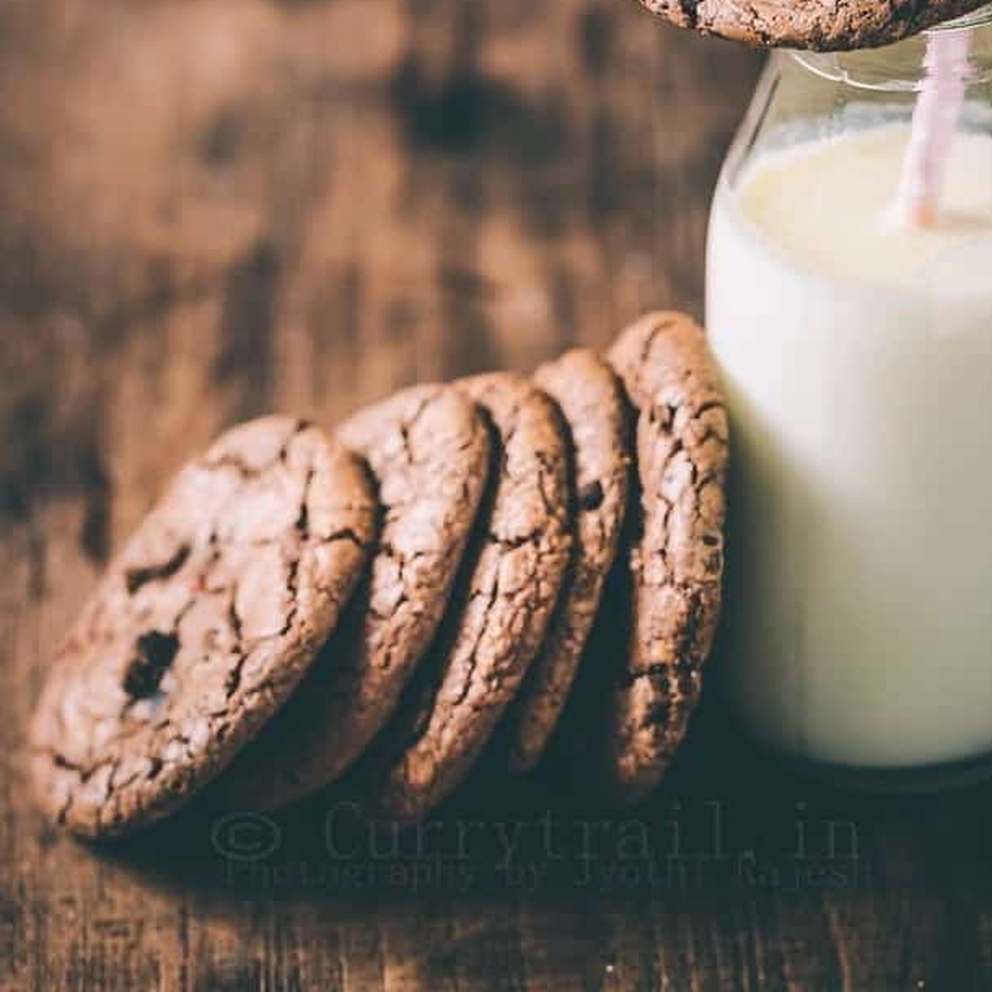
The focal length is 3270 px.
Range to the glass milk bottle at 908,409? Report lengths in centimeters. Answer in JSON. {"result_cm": 55.8}
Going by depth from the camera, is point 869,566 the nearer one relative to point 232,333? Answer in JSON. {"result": true}
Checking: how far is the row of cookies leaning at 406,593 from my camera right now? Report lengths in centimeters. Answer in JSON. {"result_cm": 54.9}
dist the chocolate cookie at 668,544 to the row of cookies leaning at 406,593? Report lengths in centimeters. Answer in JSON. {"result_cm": 4.5}
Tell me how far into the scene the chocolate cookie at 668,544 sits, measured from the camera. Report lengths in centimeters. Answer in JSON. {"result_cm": 55.0}
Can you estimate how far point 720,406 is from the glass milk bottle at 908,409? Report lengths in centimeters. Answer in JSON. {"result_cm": 3.2}
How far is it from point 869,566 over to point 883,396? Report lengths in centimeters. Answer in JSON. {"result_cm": 3.4}
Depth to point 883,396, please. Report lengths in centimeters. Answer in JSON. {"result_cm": 55.8}
